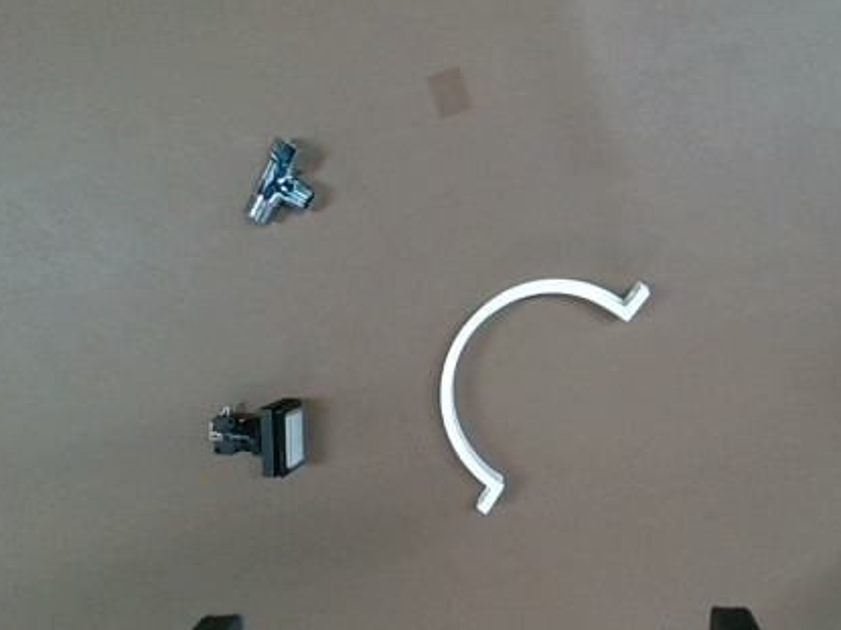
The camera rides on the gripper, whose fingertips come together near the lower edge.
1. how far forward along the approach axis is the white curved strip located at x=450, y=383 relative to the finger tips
That'd be 39.6 centimetres.
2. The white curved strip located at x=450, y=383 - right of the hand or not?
no
